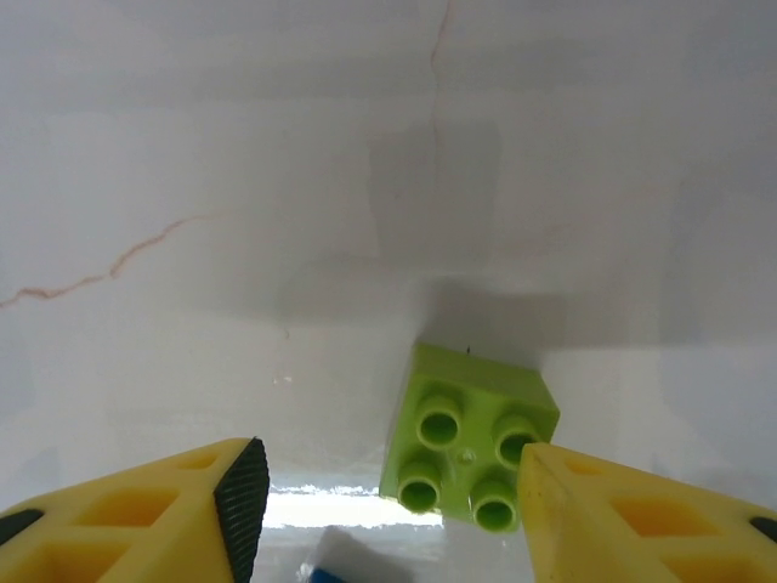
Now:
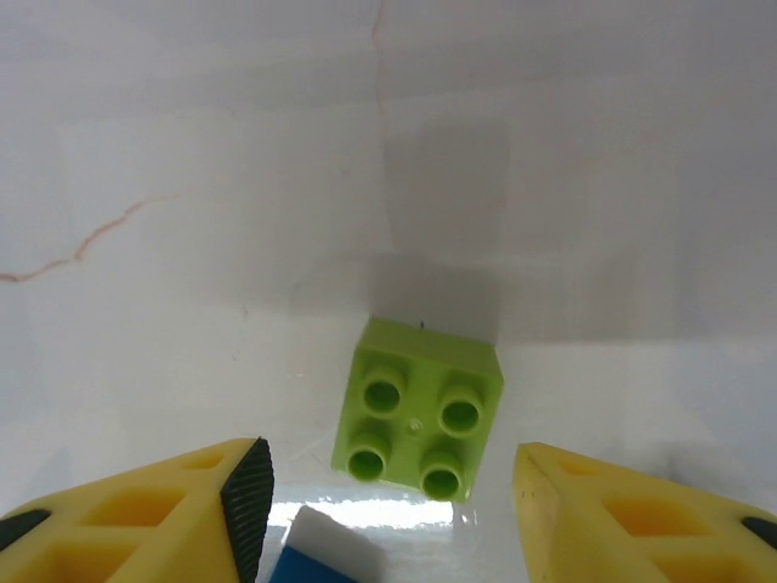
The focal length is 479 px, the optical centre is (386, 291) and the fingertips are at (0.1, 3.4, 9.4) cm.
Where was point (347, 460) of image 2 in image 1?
[400, 490]
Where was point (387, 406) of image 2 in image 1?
[444, 437]
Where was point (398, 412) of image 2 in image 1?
[454, 443]
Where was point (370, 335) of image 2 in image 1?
[424, 363]
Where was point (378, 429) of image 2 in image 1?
[431, 459]
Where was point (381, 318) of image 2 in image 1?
[429, 343]
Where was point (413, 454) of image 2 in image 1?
[465, 484]
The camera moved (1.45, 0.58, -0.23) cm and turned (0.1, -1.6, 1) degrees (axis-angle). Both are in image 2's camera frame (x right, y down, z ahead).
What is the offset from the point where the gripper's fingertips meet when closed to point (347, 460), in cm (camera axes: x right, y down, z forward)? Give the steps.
In image 1: (400, 490)
Lens distortion: small
With the camera's turn undone = (400, 490) rotated by (-0.1, 1.6, -1) degrees = (417, 491)
Parallax in x = 417 − 347 = 70 px
Pixels from centre = 417 − 386 = 31 px
Depth = (focal length × move right − pixels from centre × move ahead) / parallax = (479 × 1.45 − 31 × (-0.23)) / 70 = (694.55 − (-7.13)) / 70 = 701.68 / 70 = 10.0 cm
Right of the camera = (x − centre x) × depth / focal length = (347 − 386) × 10.0 / 479 = -0.8 cm
Down from the camera = (y − centre y) × depth / focal length = (460 − 291) × 10.0 / 479 = 3.5 cm
From the fingertips = (right, down, depth) − fingertips = (-0.8, 3.5, 10.0) − (0.1, 3.4, 9.4) = (-0.9, 0.1, 0.6) cm
Between the fingers? yes
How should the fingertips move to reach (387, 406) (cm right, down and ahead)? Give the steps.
In image 1: (444, 437)
Lens distortion: small
With the camera's turn undone = (444, 437) rotated by (-0.1, 1.6, -1) degrees = (460, 437)
Parallax in x = 460 − 387 = 73 px
Pixels from centre = 460 − 386 = 74 px
Depth = (focal length × move right − pixels from centre × move ahead) / parallax = (479 × 1.45 − 74 × (-0.23)) / 73 = (694.55 − (-17.02)) / 73 = 711.57 / 73 = 9.7 cm
Right of the camera = (x − centre x) × depth / focal length = (387 − 386) × 9.7 / 479 = 0.0 cm
Down from the camera = (y − centre y) × depth / focal length = (406 − 291) × 9.7 / 479 = 2.3 cm
From the fingertips = (right, down, depth) − fingertips = (0.0, 2.3, 9.7) − (0.1, 3.4, 9.4) = (-0.1, -1.1, 0.3) cm
Between the fingers? maybe
